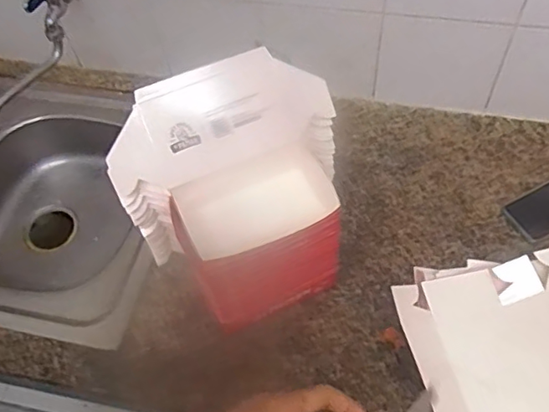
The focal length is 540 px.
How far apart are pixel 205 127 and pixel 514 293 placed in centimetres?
49.1

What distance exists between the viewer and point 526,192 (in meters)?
0.900

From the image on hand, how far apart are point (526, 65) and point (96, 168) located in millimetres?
860

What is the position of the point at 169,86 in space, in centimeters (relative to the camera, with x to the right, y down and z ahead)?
(-12.5, -14.2, 64.4)

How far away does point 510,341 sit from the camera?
748 millimetres

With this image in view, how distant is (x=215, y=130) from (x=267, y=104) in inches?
2.92

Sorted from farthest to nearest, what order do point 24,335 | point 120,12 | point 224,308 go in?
1. point 120,12
2. point 24,335
3. point 224,308

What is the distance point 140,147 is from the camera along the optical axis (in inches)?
25.91

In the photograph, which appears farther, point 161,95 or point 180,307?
point 180,307

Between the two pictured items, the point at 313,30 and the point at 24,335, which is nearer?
the point at 24,335

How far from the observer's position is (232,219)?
735 mm

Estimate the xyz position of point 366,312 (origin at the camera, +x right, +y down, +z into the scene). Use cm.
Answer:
(13.9, 16.1, 81.6)

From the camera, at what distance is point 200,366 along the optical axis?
0.801 meters

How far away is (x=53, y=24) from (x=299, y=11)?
0.418 m

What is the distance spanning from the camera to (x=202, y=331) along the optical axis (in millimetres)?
819

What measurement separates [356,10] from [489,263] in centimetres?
45.1

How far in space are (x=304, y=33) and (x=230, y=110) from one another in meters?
0.334

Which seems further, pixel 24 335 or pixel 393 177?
pixel 393 177

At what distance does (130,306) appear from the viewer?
0.863 meters

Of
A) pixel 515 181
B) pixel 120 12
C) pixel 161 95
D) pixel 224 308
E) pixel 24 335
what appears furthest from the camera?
pixel 120 12

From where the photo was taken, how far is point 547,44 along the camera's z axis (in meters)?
0.850

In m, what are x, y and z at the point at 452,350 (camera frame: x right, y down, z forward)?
(0.243, 0.197, 0.739)

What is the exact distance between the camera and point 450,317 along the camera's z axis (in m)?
0.758
